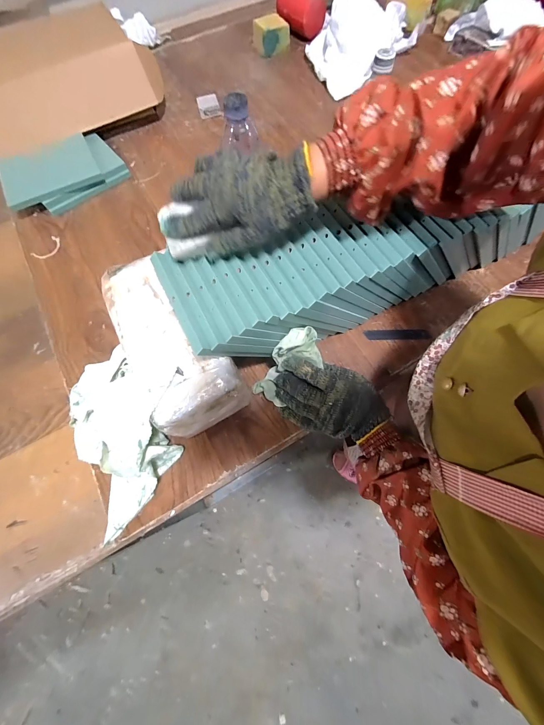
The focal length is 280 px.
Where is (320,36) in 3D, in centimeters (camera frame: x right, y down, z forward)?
(12.3, -82.5, 70.6)

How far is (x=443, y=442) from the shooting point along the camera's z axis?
0.791 ft

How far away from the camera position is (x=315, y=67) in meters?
0.671

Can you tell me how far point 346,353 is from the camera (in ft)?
1.376

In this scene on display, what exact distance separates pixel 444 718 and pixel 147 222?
164.4cm

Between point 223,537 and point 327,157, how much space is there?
1.189 m

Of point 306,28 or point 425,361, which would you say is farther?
point 306,28

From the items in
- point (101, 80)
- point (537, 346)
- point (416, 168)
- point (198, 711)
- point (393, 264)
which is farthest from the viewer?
point (198, 711)

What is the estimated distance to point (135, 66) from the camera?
0.561 meters

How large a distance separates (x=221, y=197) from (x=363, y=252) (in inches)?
6.64

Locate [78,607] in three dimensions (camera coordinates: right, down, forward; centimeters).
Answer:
(-64.8, 82.2, 93.7)

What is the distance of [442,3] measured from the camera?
69.5 cm

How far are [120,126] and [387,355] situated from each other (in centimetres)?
74.7

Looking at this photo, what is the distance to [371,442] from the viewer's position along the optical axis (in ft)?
1.176

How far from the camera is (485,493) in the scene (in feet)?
0.648

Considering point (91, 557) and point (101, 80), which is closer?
point (91, 557)

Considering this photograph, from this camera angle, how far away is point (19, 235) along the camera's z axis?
51.6 cm

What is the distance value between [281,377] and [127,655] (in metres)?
1.136

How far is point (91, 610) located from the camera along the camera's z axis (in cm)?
92.6

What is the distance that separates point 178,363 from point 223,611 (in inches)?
42.37

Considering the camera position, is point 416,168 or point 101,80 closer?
point 416,168

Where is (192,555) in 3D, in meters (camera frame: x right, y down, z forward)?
(-0.286, 0.697, 1.007)

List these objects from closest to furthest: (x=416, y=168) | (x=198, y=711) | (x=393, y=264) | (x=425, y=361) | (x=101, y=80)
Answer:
(x=416, y=168), (x=425, y=361), (x=393, y=264), (x=101, y=80), (x=198, y=711)
